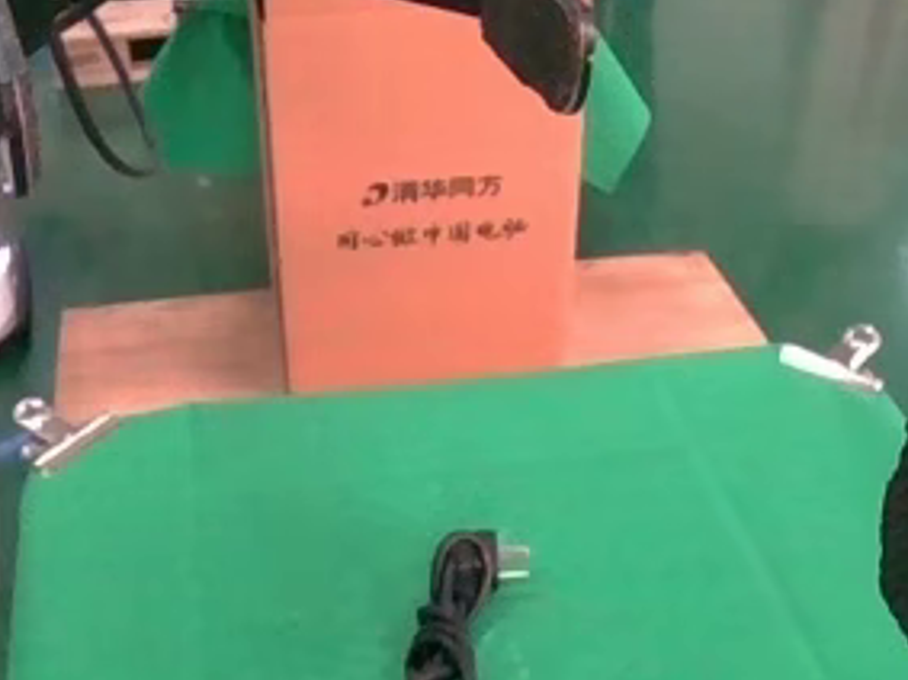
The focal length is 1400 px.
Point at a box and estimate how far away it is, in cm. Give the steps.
Position in the image: (421, 155)
Edges: (269, 188), (580, 175)
Apparent span = √((580 − 269)² + (188 − 175)²) = 311 px
True span ≈ 42.3 cm
Depth = focal length × true span ÷ apparent span = 1400 × 42.3 ÷ 311 = 190.4 cm
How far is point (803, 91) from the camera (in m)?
2.95
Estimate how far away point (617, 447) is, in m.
0.94
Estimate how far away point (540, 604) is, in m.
0.81
